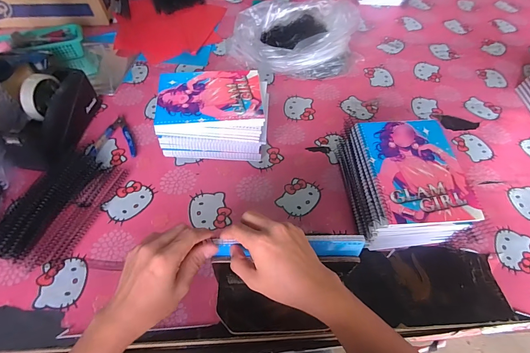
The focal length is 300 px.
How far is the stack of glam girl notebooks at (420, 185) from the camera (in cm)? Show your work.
Opposite edges: (346, 192), (473, 192)
Real size parallel to the image plane ≈ 22.5 cm
Size in the image = 473 - 346 = 127 px
Depth = focal length × real size / size in the image = 300 × 22.5 / 127 = 53.1 cm
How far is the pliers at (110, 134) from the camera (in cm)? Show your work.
Opposite edges: (89, 146), (136, 146)
Real size parallel to the image plane ≈ 9.8 cm
Size in the image = 136 - 89 = 47 px
Depth = focal length × real size / size in the image = 300 × 9.8 / 47 = 62.6 cm
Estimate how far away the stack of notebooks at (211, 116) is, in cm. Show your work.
Opposite edges: (154, 116), (267, 116)
Real size parallel to the image plane ≈ 23.2 cm
Size in the image = 267 - 154 = 113 px
Depth = focal length × real size / size in the image = 300 × 23.2 / 113 = 61.6 cm
